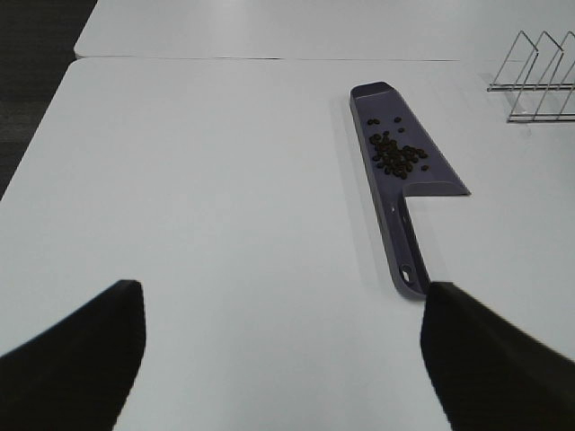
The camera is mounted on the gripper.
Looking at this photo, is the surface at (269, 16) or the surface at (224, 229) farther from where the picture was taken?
The surface at (269, 16), by depth.
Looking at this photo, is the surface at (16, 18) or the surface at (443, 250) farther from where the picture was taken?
The surface at (16, 18), by depth.
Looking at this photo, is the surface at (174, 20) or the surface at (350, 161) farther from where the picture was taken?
The surface at (174, 20), by depth.
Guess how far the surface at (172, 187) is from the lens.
475 mm or so.
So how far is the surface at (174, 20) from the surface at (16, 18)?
1923 mm or so.
